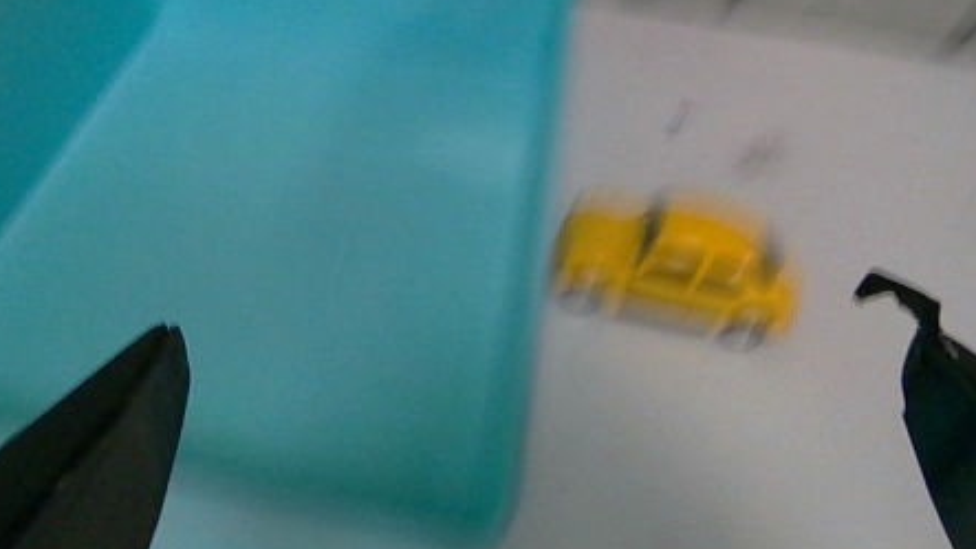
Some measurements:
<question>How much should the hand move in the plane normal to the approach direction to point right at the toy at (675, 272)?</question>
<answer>To center the toy at (675, 272) on the tool axis, the gripper moves 0.085 m to the right and 0.157 m down.</answer>
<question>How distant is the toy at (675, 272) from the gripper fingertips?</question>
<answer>Right now, the toy at (675, 272) is 0.275 m from the gripper tips.</answer>
